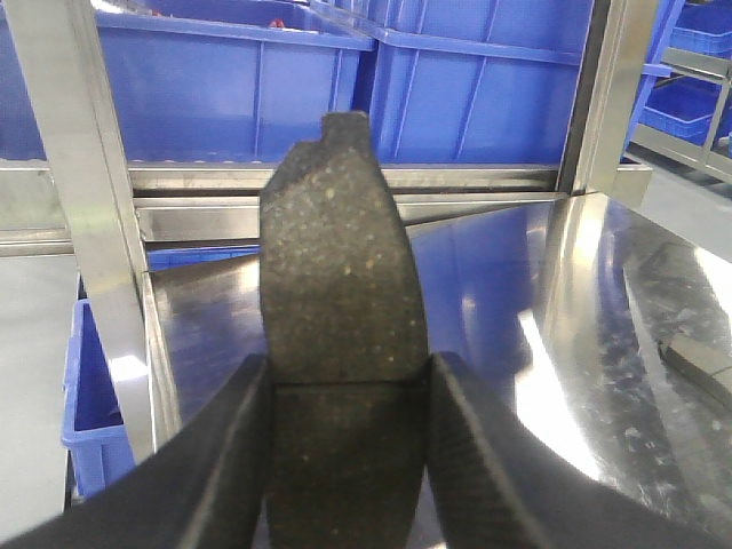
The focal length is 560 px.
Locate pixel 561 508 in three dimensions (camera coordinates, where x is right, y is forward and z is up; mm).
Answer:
(25, 67, -30)

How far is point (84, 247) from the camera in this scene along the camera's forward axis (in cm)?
55.9

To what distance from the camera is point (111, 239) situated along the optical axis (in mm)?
567

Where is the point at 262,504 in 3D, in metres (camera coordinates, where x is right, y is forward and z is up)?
(-0.017, 0.111, -0.050)

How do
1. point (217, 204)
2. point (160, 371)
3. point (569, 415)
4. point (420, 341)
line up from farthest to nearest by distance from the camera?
point (217, 204) → point (160, 371) → point (569, 415) → point (420, 341)

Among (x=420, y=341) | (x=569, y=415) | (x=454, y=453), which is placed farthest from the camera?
(x=569, y=415)

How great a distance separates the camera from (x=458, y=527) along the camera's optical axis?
3.64 inches

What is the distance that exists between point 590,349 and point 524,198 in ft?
1.075

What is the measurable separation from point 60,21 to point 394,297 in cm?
47.3

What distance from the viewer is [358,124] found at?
0.133 m

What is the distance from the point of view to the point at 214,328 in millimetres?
516

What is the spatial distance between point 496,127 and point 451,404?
749mm

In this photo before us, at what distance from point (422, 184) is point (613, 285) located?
26.5 cm

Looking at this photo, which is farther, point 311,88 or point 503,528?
point 311,88

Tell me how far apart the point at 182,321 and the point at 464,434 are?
470 millimetres

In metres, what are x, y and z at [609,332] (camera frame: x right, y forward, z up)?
(0.234, 0.518, -0.076)

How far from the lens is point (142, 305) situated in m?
0.612

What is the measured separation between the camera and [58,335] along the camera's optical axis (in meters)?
1.456

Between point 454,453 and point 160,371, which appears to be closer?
point 454,453

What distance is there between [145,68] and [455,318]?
0.438m

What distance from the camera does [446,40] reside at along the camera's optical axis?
692 mm

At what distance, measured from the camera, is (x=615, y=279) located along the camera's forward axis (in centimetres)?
59.6

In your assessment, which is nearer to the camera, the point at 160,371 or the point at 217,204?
the point at 160,371
